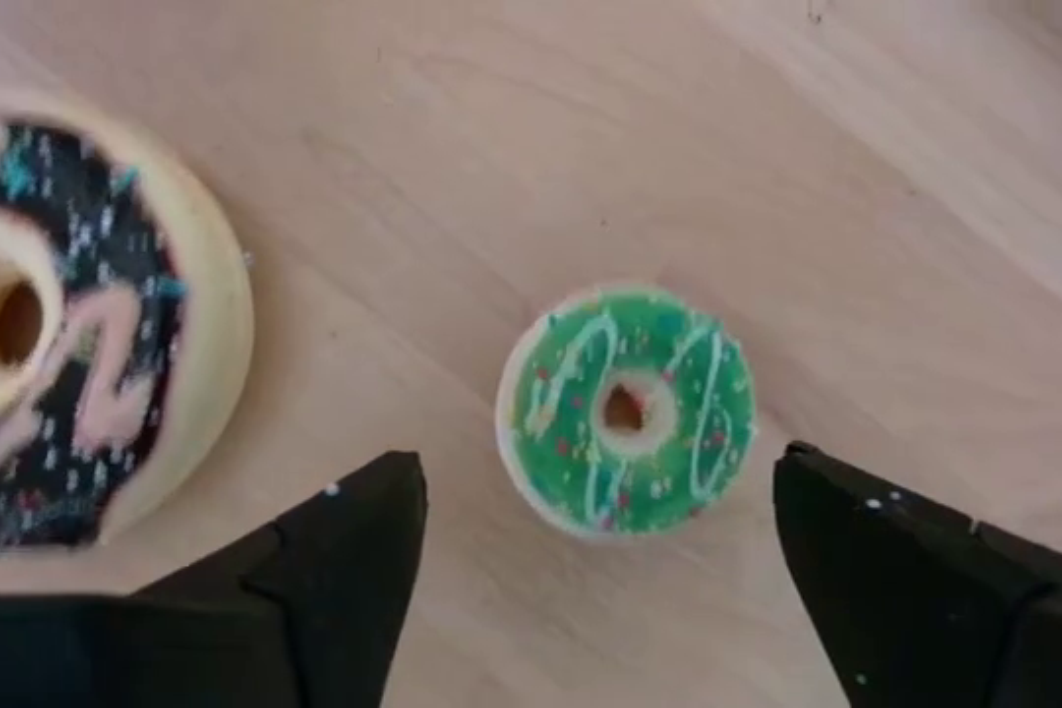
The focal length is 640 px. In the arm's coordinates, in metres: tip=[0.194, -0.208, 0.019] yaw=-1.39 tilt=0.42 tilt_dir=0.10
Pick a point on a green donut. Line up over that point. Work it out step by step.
Green donut: at (624, 410)
Where the gripper would land: (597, 465)
Error right in the image ≈ 0.006 m
Error up in the image ≈ 0.010 m
Image right, in the arm's axes = (cos(yaw), sin(yaw)) = (cos(-1.39), sin(-1.39)) = (0.180, -0.984)
Image up, in the arm's axes = (-sin(yaw), cos(yaw)) = (0.984, 0.180)
Move = error right * image right + error up * image up = 0.006 * (0.180, -0.984) + 0.010 * (0.984, 0.180) = (0.011, -0.004) m
New position = tip + move = (0.194, -0.208) + (0.011, -0.004) = (0.205, -0.212) m
Length of the move = sqrt(0.011^2 + (-0.004)^2) = 0.012 m
Lined up to begin with (within 0.02 m)? 0.012 < 0.02, so yes
